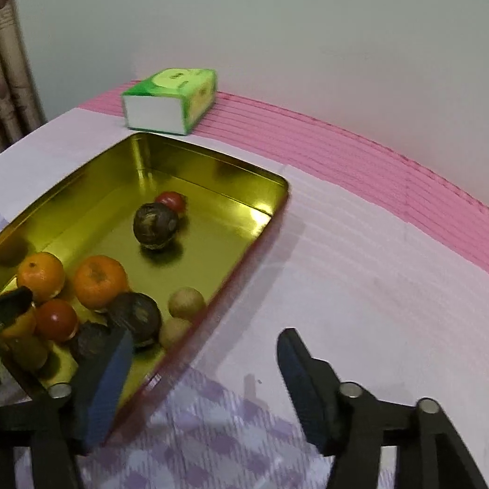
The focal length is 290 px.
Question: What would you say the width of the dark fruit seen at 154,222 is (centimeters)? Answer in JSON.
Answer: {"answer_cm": 3.6}

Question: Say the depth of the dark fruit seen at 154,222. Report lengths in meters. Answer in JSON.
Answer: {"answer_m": 0.227}

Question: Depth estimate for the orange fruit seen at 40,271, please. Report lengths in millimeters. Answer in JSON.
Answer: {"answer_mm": 194}

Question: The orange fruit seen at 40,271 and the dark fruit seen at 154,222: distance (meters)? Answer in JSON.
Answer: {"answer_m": 0.099}

